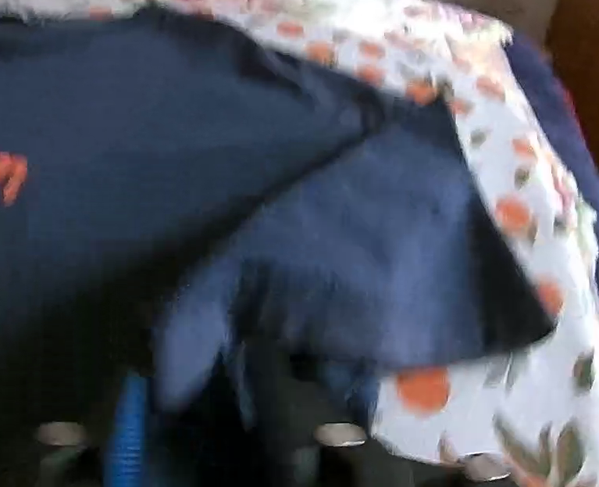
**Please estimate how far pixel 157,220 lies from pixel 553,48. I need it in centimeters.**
212.2 centimeters

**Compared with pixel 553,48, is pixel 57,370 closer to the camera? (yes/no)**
Yes

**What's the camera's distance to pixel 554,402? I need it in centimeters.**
13.3 centimeters

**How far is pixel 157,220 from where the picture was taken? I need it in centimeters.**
14.7 centimeters

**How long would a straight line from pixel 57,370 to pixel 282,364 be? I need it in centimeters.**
5.6 centimeters

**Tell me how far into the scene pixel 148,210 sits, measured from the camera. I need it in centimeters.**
14.9 centimeters

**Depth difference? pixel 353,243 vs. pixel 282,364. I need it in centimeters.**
3.4 centimeters

